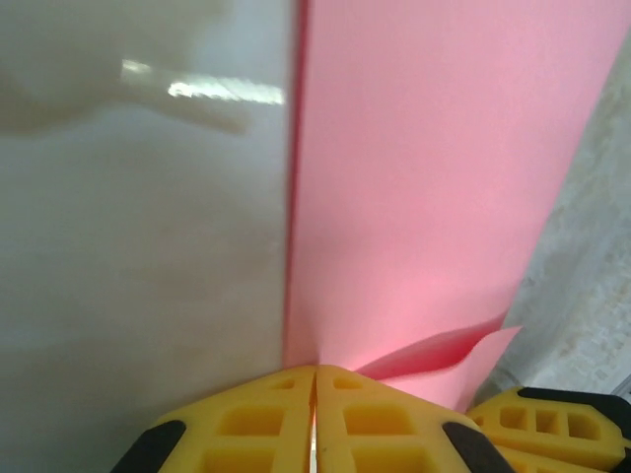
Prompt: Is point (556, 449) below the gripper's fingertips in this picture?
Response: yes

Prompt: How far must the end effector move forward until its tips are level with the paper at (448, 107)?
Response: 1.7 centimeters

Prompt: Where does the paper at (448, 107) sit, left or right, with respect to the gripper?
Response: right

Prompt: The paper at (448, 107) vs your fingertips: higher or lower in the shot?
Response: higher

